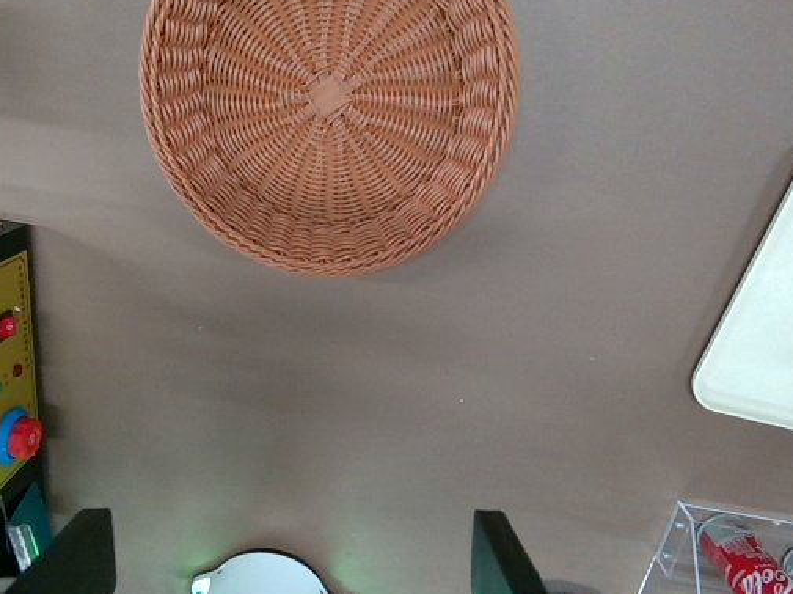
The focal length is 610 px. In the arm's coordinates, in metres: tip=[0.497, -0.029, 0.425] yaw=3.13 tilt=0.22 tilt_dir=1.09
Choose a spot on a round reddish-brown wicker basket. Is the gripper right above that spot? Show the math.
Round reddish-brown wicker basket: pixel (330, 79)
Going straight down, the gripper lands at: (373, 220)
Offset right in the image ≈ -0.037 m
Offset up in the image ≈ 0.117 m
Image right, in the arm's axes = (cos(yaw), sin(yaw)) = (cos(3.13), sin(3.13)) = (-1.000, 0.012)
Image up, in the arm's axes = (-sin(yaw), cos(yaw)) = (-0.012, -1.000)
Move = offset right · image right + offset up · image up = -0.037 · (-1.000, 0.012) + 0.117 · (-0.012, -1.000) = (0.036, -0.117) m
New position = tip + move = (0.497, -0.029) + (0.036, -0.117) = (0.533, -0.146) m
Length of the move = √(0.036² + (-0.117)²) = 0.122 m
Lined up (within 0.02 m)? 0.122 ≥ 0.02, so no
